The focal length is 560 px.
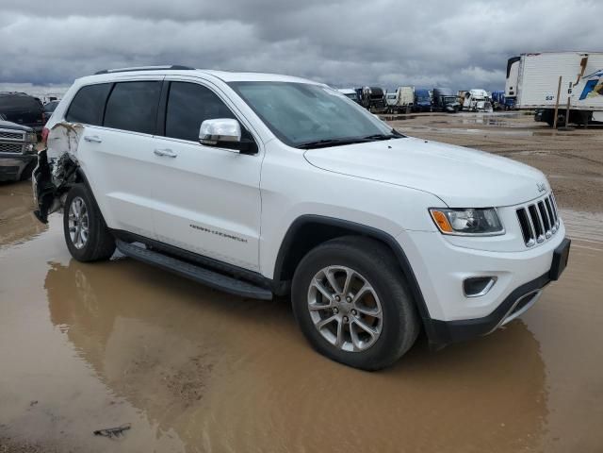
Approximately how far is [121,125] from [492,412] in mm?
3782

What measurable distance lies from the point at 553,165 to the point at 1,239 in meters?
10.6

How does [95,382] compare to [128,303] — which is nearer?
[95,382]

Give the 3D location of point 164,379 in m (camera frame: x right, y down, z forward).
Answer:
(-0.84, 0.94, 3.43)

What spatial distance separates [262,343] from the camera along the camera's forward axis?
3934 mm

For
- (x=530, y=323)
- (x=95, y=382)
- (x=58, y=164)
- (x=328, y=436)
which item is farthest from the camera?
(x=58, y=164)

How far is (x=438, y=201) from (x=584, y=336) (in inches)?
72.4

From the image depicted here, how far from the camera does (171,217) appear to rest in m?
4.39

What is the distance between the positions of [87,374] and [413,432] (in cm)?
204

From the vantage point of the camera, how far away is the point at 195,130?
13.9ft

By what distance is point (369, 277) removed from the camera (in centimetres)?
325

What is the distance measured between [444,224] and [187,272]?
212 centimetres

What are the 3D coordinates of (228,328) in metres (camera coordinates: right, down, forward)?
(-0.55, 0.77, 4.17)

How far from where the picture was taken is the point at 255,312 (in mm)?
4473

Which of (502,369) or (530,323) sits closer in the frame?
(502,369)

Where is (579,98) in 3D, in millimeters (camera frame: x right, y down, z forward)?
(12511, -5737, 25016)

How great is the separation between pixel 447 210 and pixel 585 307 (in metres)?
2.22

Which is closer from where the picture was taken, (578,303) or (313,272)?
(313,272)

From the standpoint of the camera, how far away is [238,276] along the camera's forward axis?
4.07 metres

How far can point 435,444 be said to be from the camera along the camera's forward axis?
282 cm

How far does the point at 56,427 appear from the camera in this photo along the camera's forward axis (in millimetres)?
2934

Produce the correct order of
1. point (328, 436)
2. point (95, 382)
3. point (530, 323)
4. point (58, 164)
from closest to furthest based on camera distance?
point (328, 436)
point (95, 382)
point (530, 323)
point (58, 164)

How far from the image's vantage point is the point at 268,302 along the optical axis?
4695 millimetres
